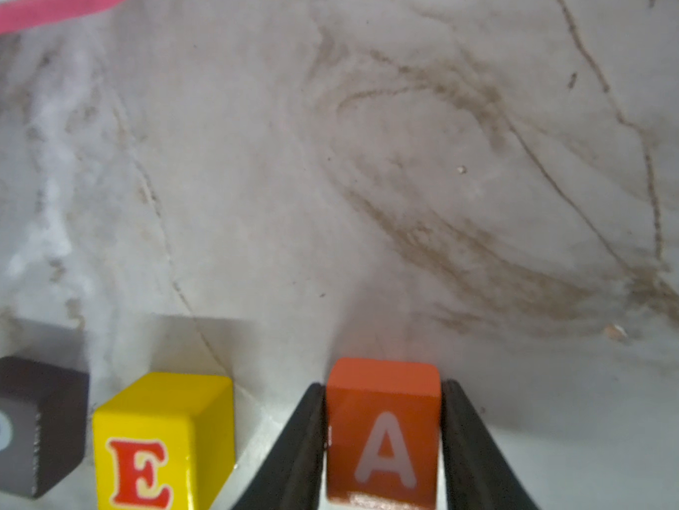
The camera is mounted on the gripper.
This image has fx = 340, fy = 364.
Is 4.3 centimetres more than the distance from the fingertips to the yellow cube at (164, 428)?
No

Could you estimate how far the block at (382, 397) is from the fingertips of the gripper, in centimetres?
1.4 centimetres

